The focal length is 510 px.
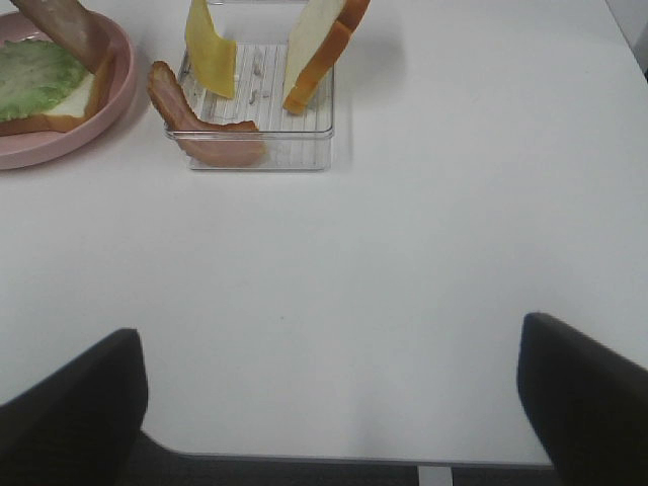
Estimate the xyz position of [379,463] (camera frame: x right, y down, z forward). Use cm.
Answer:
(3.3, 14.3, 30.4)

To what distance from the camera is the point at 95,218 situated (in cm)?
40.4

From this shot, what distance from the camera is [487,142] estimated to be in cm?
44.6

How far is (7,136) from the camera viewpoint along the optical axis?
44.7 cm

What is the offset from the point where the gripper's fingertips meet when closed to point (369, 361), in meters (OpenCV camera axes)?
(0.030, 0.060, 0.216)

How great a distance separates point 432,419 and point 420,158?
21.6 centimetres

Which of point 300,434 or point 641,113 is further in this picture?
point 641,113

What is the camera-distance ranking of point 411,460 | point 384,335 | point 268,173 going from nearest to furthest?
point 411,460 → point 384,335 → point 268,173

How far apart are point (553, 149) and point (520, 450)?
25.4 centimetres

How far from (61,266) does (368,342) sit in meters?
0.234

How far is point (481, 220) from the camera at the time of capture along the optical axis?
1.310ft

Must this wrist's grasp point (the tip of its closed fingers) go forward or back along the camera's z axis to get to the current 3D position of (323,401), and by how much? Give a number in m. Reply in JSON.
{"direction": "forward", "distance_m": 0.202}

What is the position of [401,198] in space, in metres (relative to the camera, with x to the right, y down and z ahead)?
(0.063, -0.020, 0.412)

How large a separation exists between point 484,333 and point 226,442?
0.182 m

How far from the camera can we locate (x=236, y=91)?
1.589 ft

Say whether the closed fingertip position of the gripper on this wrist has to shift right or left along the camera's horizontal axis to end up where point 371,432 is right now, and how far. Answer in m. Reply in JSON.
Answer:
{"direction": "right", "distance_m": 0.029}

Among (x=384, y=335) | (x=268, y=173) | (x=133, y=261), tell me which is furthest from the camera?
(x=268, y=173)

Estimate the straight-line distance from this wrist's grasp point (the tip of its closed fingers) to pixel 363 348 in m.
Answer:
0.229

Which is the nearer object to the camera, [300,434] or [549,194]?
[300,434]

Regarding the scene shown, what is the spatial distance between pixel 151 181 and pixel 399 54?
275mm

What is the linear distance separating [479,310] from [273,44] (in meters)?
0.339

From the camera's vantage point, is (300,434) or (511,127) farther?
(511,127)

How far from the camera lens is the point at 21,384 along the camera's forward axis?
0.331m

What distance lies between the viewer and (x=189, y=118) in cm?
39.6

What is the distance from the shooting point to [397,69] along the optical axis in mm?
501

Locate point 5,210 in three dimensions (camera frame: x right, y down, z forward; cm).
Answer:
(-25.5, -1.1, 41.0)

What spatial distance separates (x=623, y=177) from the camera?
42.2 centimetres
